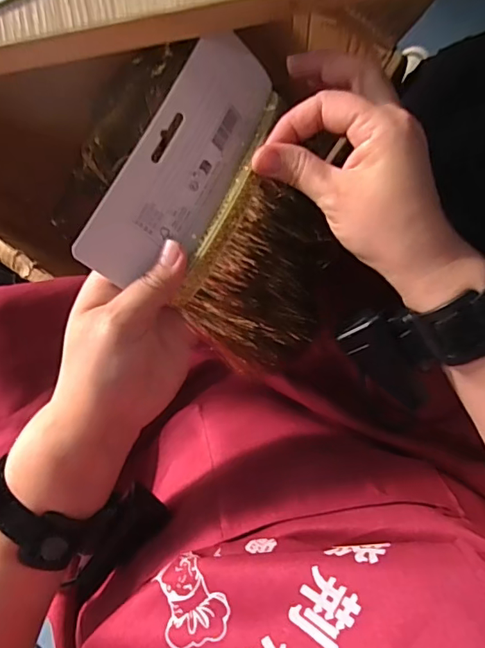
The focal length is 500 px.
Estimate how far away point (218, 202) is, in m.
0.293
